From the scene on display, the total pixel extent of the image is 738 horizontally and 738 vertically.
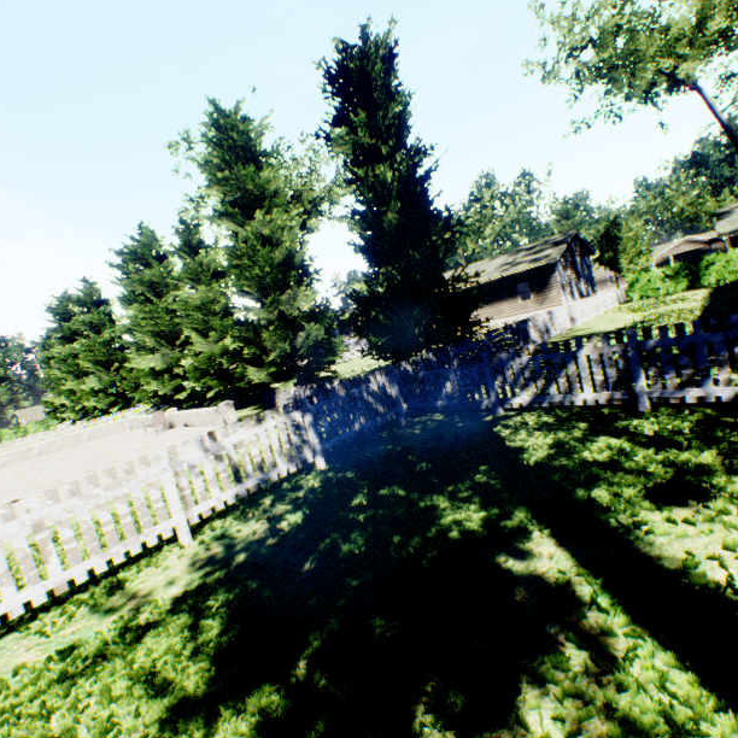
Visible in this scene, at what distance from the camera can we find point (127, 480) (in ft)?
17.2

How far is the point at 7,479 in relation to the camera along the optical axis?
1705cm

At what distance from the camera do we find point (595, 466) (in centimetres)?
476

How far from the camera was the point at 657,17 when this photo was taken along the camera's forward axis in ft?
63.6

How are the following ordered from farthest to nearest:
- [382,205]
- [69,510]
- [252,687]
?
[382,205] → [69,510] → [252,687]

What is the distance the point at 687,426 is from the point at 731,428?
43 centimetres

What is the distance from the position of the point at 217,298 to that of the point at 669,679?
72.3 ft

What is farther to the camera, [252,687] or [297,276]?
[297,276]

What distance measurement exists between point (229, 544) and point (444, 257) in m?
11.3

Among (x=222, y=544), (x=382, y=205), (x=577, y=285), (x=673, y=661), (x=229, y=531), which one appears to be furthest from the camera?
(x=577, y=285)

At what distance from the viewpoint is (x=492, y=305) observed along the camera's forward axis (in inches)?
1281

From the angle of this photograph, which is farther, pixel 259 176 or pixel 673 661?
pixel 259 176

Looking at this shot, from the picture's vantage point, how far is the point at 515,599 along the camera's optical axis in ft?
9.97

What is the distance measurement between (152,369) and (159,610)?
23.3 metres

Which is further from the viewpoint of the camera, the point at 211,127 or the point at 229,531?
the point at 211,127

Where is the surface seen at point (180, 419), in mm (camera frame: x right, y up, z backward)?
(-9763, -2584, -20032)

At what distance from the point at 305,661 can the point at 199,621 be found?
136 cm

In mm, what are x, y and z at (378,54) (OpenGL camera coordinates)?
(294, 10147, -12583)

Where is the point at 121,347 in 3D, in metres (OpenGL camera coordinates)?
(-20.65, 1.77, -32.38)

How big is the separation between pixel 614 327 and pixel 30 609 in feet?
63.2

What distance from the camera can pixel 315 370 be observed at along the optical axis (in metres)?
18.6

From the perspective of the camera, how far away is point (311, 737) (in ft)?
7.62

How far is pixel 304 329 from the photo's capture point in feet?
58.5
